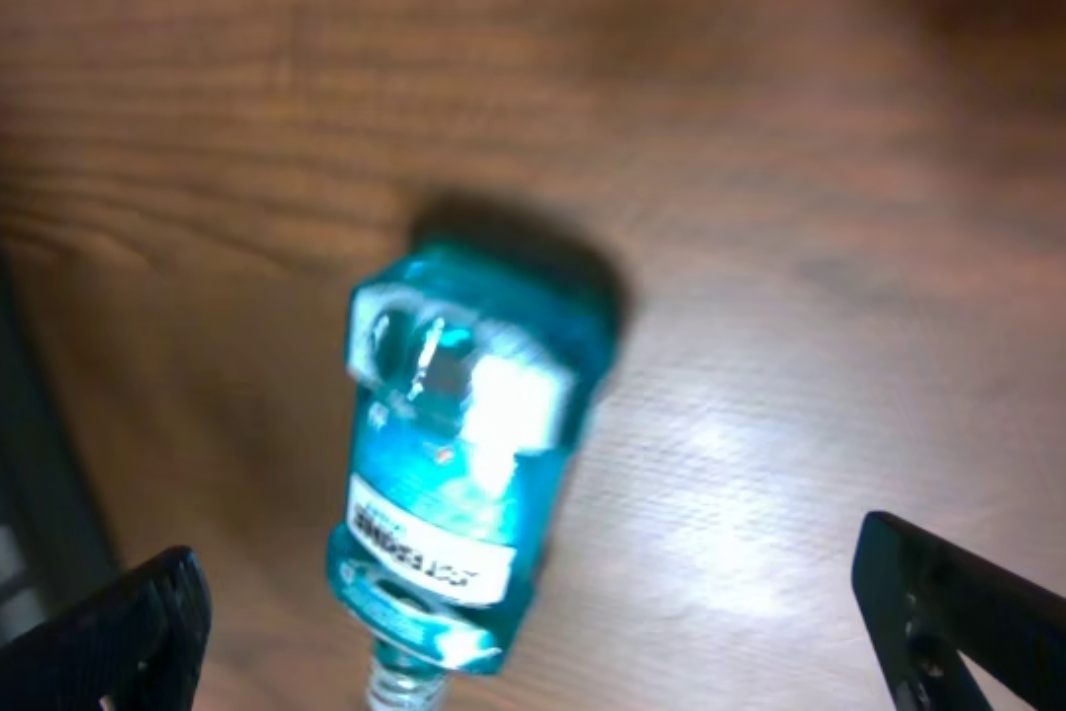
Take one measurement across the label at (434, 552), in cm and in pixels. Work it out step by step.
Physical size ≈ 5.7 cm
Endpoints: (348, 512), (505, 586)
Apparent size = √((505 - 348)² + (586 - 512)²) = 174 px
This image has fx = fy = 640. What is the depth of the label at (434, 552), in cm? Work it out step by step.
Depth = focal length × physical size / apparent size = 640 × 5.7 / 174 = 21.0 cm
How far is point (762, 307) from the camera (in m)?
0.164
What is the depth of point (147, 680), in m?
0.082
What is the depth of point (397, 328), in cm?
17.6
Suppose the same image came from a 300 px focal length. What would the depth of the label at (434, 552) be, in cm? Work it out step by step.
Depth = focal length × physical size / apparent size = 300 × 5.7 / 174 = 9.8 cm
